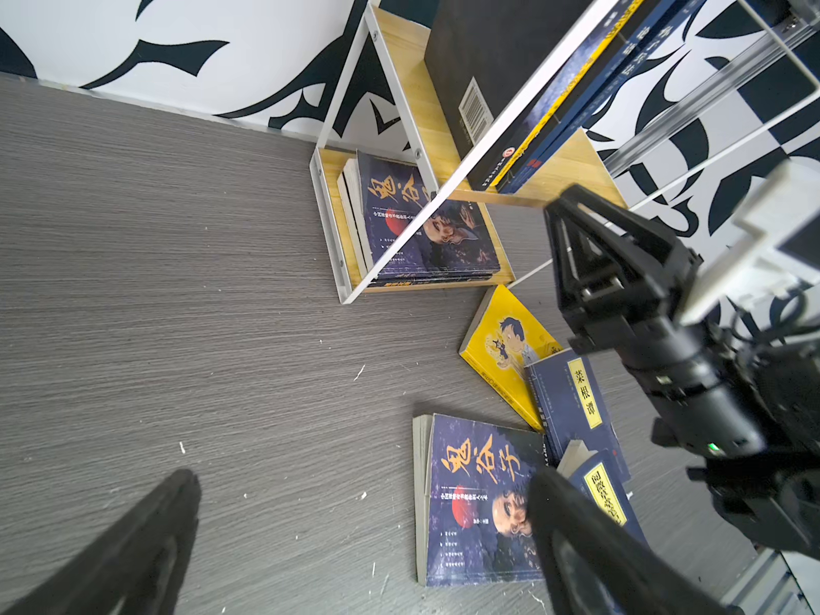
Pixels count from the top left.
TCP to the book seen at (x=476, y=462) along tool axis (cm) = 21.2
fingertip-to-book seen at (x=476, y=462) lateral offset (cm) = right 13.7
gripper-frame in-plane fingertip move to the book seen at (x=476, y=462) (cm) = right 13.7 and down 25.4
